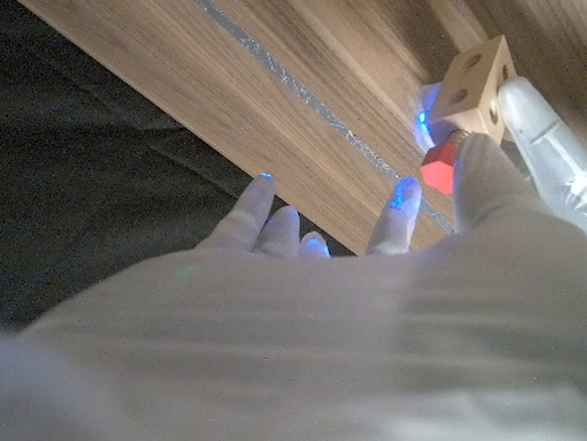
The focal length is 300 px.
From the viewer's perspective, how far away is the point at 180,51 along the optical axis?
1.389ft

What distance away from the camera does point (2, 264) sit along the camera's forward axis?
0.45 metres

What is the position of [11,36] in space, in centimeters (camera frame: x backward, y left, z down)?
(-49.3, 39.0, -23.8)

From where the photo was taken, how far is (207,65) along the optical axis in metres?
0.42

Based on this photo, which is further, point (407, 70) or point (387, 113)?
point (387, 113)

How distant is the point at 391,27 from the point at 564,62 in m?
0.15

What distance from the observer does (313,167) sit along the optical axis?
49.6 centimetres

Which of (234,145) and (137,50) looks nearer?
(137,50)

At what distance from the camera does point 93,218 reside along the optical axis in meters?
0.50

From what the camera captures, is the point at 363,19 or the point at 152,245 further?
the point at 152,245

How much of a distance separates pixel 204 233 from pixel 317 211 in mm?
216

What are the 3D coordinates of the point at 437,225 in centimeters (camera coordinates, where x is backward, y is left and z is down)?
(-46.9, -24.1, 0.7)

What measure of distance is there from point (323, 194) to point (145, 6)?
0.34 meters

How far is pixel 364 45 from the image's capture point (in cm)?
29.5

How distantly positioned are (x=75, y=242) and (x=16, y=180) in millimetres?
101

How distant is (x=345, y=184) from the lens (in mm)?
495

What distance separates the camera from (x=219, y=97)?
0.46 metres

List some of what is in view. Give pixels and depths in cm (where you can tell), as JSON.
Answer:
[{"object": "block", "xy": [480, 88], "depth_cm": 15.2}, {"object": "red-headed screw", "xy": [441, 168]}]
